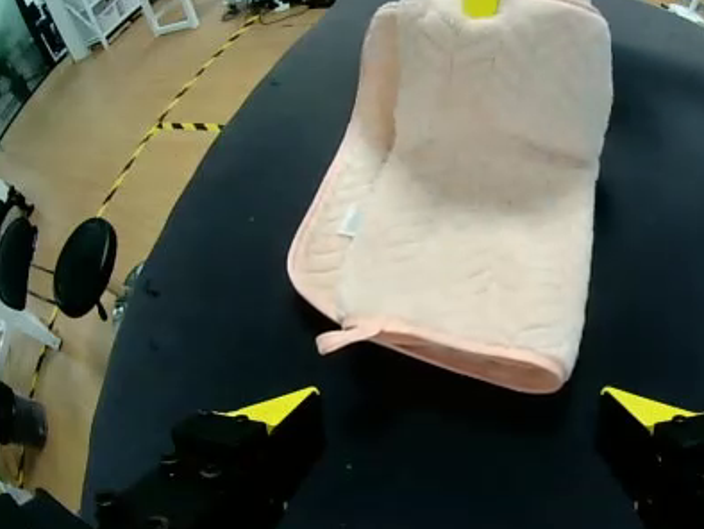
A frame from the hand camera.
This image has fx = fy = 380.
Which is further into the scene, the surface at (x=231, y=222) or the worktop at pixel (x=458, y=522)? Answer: The surface at (x=231, y=222)
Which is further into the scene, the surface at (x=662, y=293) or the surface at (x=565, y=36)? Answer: The surface at (x=662, y=293)
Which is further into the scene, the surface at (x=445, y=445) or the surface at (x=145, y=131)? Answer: The surface at (x=145, y=131)
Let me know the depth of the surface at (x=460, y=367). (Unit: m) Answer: ~0.216 m
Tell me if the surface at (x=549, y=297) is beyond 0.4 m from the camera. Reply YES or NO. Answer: NO
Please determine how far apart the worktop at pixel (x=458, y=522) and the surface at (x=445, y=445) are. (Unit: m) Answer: ~0.054 m
